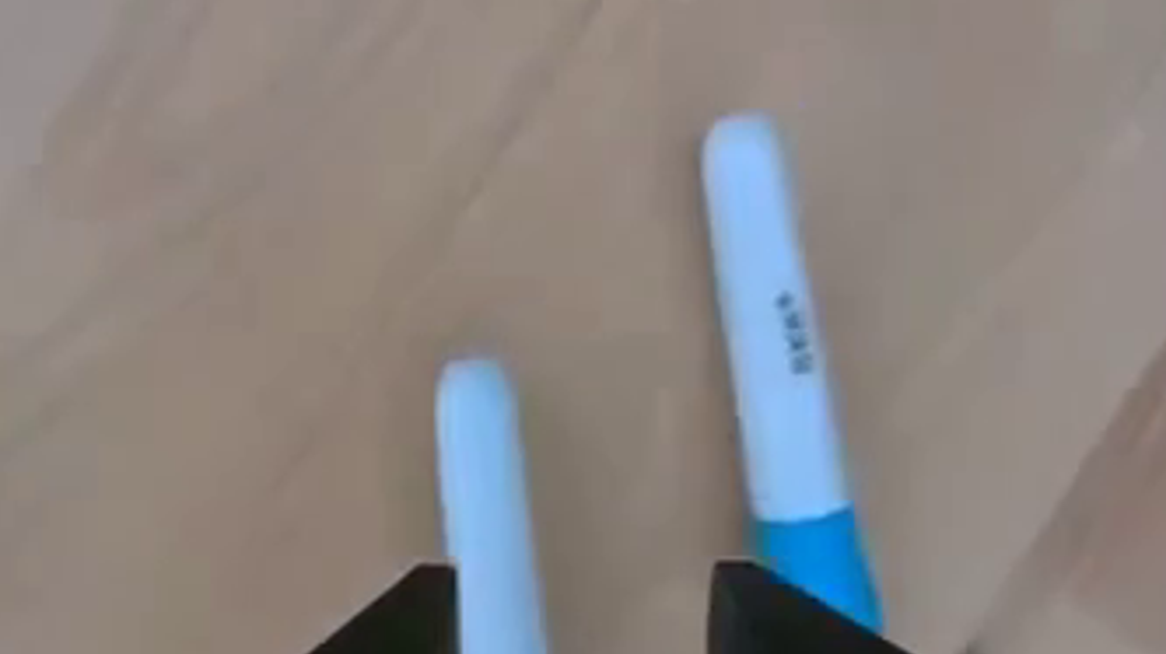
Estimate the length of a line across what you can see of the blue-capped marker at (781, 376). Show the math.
True size ≈ 1.2 cm
Edge pixels: (732, 387), (828, 367)
Size in the image = √((828 - 732)² + (387 - 367)²) = 98 px
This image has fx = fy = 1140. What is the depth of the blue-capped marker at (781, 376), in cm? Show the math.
Distance from the camera = focal length · true size / size in the image = 1140 · 1.2 / 98 = 14.0 cm
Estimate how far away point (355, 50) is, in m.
0.139
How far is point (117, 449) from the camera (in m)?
0.140
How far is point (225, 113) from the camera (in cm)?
13.8
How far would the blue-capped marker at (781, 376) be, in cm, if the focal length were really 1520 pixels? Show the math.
Distance from the camera = focal length · true size / size in the image = 1520 · 1.2 / 98 = 18.6 cm
